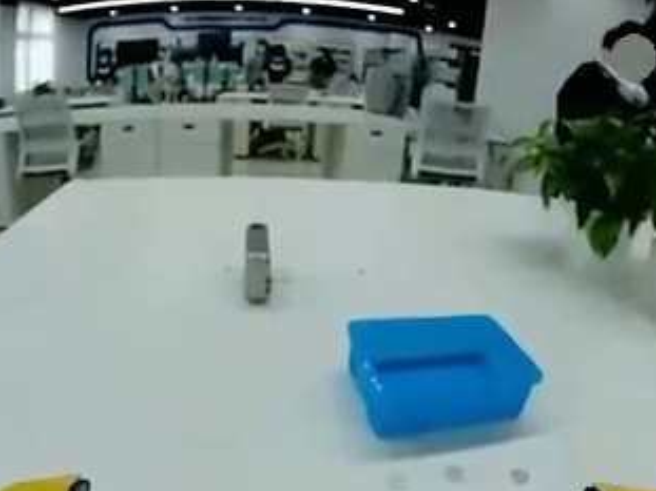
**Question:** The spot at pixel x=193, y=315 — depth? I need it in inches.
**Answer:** 20.4 inches

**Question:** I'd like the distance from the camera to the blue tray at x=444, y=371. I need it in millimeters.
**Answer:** 449 millimeters

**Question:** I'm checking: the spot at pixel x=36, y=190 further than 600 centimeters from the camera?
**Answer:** No

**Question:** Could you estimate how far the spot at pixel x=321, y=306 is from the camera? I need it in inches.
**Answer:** 22.2 inches

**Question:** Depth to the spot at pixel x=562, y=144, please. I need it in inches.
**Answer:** 29.0 inches

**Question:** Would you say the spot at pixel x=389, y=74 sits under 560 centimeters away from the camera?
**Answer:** Yes

